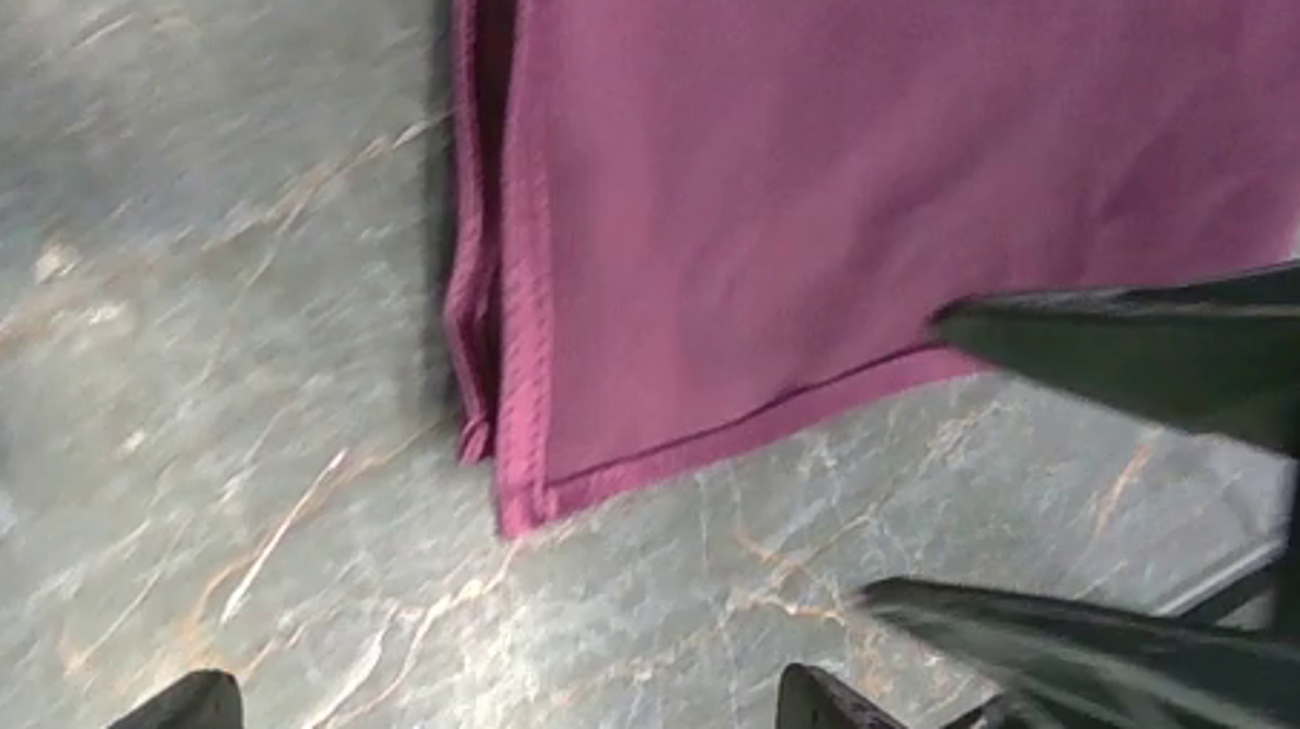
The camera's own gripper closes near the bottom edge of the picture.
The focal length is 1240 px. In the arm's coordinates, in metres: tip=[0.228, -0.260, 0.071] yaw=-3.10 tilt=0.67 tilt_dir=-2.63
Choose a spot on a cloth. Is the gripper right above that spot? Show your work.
Cloth: pixel (876, 78)
Going straight down, the gripper lands at: (272, 479)
Gap right in the image: about 0.124 m
Gap up in the image: about 0.043 m
Image right, in the arm's axes = (cos(yaw), sin(yaw)) = (cos(-3.10), sin(-3.10)) = (-0.999, -0.042)
Image up, in the arm's axes = (-sin(yaw), cos(yaw)) = (0.042, -0.999)
Move = gap right * image right + gap up * image up = 0.124 * (-0.999, -0.042) + 0.043 * (0.042, -0.999) = (-0.122, -0.048) m
New position = tip + move = (0.228, -0.260) + (-0.122, -0.048) = (0.106, -0.308) m
Length of the move = sqrt((-0.122)^2 + (-0.048)^2) = 0.131 m
Lined up (within 0.02 m)? 0.131 >= 0.02, so no
